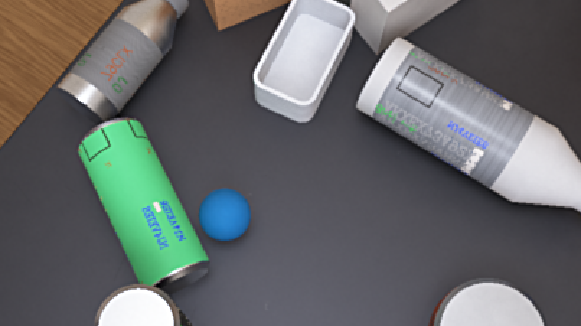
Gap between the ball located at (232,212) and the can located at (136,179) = 0.007 m
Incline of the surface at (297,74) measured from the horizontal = 0 degrees
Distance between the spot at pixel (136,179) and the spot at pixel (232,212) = 0.076 m
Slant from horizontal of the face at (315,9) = 89 degrees
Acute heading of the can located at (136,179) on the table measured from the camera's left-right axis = 62 degrees
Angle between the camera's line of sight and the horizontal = 73 degrees
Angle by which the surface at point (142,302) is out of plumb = 90 degrees
